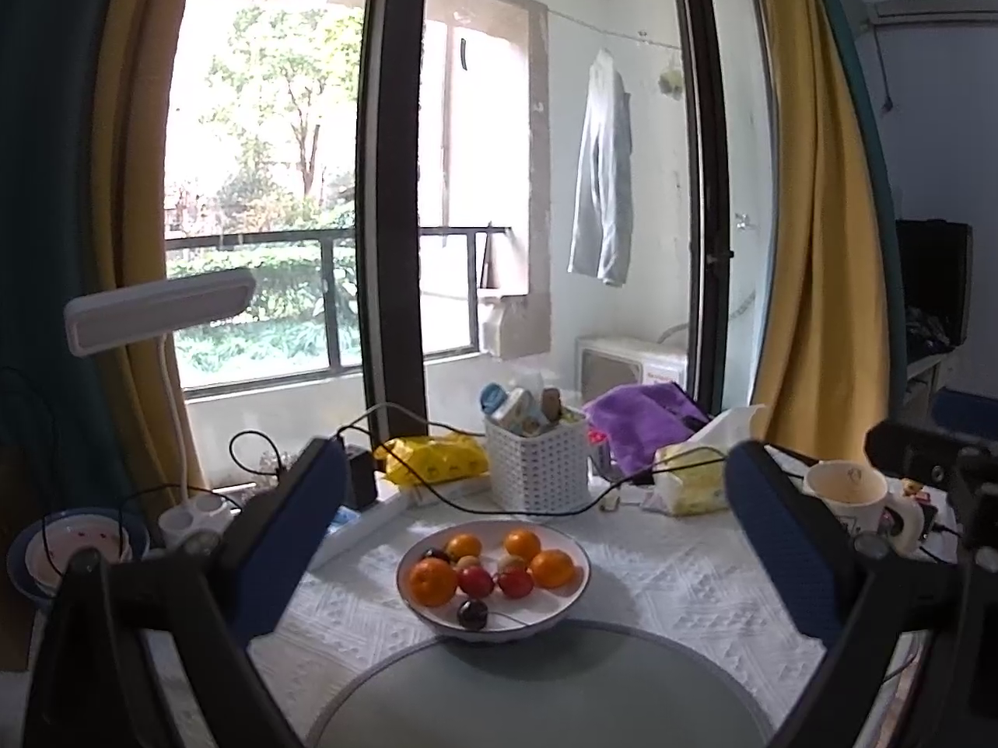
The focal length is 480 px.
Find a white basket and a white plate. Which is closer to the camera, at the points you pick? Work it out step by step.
White basket: pixel (541, 472), depth ≈ 50.8 cm
White plate: pixel (545, 602), depth ≈ 37.1 cm
Depths: 37.1 < 50.8
Answer: white plate
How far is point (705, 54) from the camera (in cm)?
106.3
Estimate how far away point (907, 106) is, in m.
1.456
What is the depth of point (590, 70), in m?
0.893
